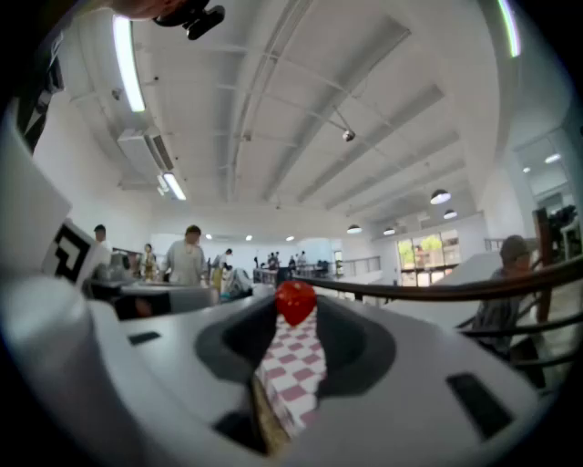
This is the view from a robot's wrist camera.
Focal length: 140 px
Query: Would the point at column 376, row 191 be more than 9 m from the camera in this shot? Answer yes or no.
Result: no
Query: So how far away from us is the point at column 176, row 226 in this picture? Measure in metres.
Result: 3.88
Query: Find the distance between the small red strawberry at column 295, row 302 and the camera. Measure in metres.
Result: 0.10
